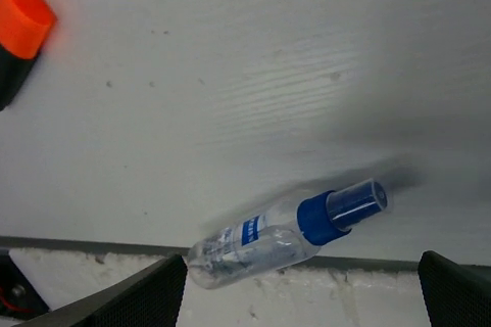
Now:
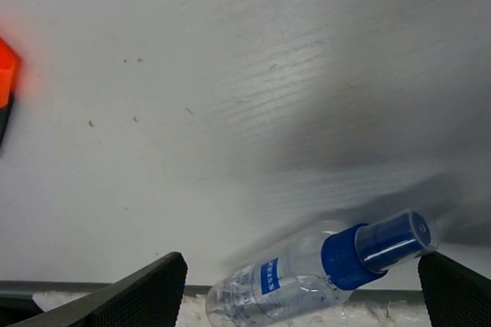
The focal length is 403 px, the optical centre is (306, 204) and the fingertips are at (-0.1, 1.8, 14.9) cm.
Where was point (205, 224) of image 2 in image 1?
[196, 187]
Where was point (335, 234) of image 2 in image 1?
[309, 198]
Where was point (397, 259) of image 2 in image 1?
[360, 219]
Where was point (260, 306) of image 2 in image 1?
[238, 259]
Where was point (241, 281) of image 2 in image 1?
[223, 236]
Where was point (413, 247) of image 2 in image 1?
[373, 209]
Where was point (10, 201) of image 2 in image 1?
[11, 151]
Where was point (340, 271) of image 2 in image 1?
[312, 227]
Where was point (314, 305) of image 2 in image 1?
[285, 261]
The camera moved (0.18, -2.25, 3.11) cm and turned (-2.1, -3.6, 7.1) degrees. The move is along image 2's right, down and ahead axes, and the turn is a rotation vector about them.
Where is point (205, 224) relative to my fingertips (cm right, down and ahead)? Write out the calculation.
Match in image 1: (196, 187)
Lens distortion: small
Corrected for the turn = (196, 187) rotated by (2.1, 3.6, -7.1) degrees = (220, 185)
Shift in y = 185 - 224 = -39 px
Pixels from centre = 185 - 204 = -19 px
Depth = (focal length * move down - pixels from centre * move ahead) / shift = (403 * (-2.25) - (-19) * 3.11) / (-39) = (-906.75 - (-59.09)) / (-39) = -847.66 / (-39) = 21.7 cm
Right of the camera = (x - centre x) * depth / focal length = (205 - 306) * 21.7 / 403 = -5.4 cm
Down from the camera = (y - centre y) * depth / focal length = (224 - 204) * 21.7 / 403 = 1.1 cm
From the fingertips = (right, down, depth) - fingertips = (-5.4, 1.1, 21.7) - (-0.1, 1.8, 14.9) = (-5.3, -0.7, 6.8) cm
Between the fingers? no
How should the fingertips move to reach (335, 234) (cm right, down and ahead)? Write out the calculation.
Match in image 1: (309, 198)
Lens distortion: small
Corrected for the turn = (309, 198) rotated by (2.1, 3.6, -7.1) degrees = (333, 181)
Shift in y = 181 - 234 = -53 px
Pixels from centre = 181 - 204 = -23 px
Depth = (focal length * move down - pixels from centre * move ahead) / shift = (403 * (-2.25) - (-23) * 3.11) / (-53) = (-906.75 - (-71.53)) / (-53) = -835.22 / (-53) = 15.8 cm
Right of the camera = (x - centre x) * depth / focal length = (335 - 306) * 15.8 / 403 = 1.1 cm
Down from the camera = (y - centre y) * depth / focal length = (234 - 204) * 15.8 / 403 = 1.2 cm
From the fingertips = (right, down, depth) - fingertips = (1.1, 1.2, 15.8) - (-0.1, 1.8, 14.9) = (1.2, -0.6, 0.9) cm
Between the fingers? maybe
